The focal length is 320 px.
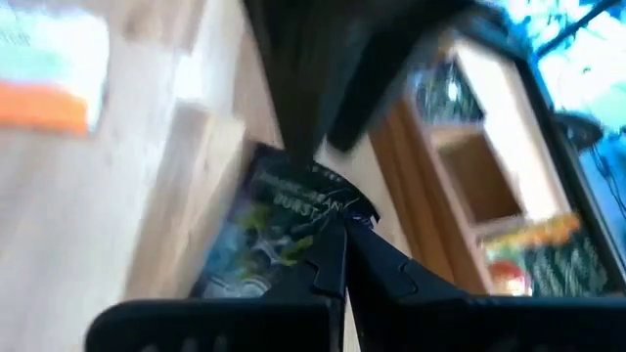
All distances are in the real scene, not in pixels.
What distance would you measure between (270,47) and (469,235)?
0.158 metres

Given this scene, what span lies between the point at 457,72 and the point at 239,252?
23.6 cm

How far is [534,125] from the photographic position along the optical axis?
0.400 meters

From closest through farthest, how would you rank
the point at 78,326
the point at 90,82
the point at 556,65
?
the point at 78,326 < the point at 90,82 < the point at 556,65

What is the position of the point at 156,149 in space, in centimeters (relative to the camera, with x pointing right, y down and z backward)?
(-9.4, -1.6, -18.1)

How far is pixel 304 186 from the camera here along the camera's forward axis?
0.114 m

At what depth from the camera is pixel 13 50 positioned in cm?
16.6

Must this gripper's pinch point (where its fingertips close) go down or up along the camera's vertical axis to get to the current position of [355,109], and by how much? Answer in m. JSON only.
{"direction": "up", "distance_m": 0.045}

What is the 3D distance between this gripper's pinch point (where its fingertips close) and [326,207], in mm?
12

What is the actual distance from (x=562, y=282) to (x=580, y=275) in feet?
0.039

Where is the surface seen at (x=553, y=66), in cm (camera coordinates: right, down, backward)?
(214.6, -101.7, -288.7)

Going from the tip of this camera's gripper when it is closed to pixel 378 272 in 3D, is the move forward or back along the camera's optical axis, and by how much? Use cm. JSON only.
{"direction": "back", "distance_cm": 4.0}

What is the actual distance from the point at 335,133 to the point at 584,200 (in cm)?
35.8

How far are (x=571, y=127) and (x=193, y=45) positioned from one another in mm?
433

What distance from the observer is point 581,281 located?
197mm

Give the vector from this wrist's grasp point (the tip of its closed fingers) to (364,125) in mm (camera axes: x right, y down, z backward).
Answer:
(7, -38, -13)

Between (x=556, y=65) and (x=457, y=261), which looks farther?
(x=556, y=65)

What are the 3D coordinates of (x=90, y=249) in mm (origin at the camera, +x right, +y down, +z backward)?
(-107, 34, -147)

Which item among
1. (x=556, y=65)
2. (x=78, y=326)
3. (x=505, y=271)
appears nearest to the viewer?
(x=78, y=326)

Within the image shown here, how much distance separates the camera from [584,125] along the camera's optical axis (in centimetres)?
38.4

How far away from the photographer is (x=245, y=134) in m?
0.211

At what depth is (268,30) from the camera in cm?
9.1

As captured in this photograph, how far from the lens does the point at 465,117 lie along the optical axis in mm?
244

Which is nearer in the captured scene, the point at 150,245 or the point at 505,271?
the point at 150,245

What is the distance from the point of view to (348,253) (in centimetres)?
8.6

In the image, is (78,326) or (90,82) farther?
(90,82)

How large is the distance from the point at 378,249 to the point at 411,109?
16.4cm
